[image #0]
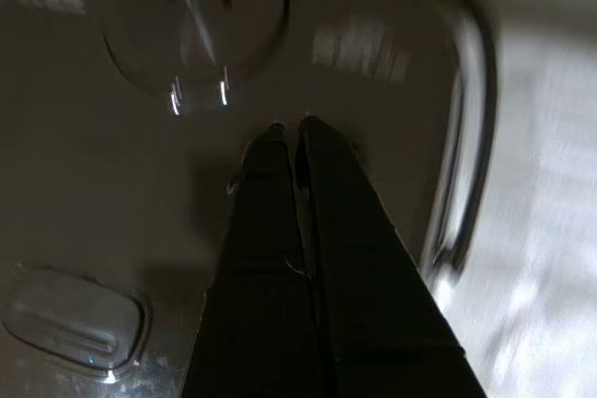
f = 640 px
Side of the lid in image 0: left.
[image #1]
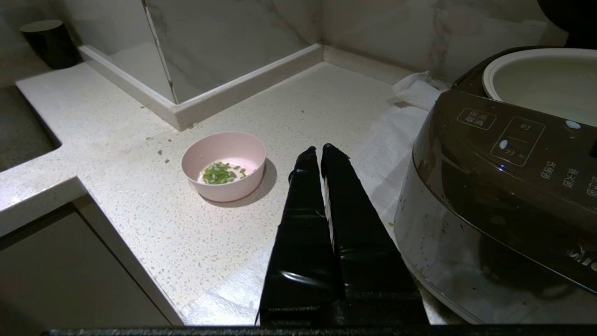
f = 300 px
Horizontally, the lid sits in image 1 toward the right.
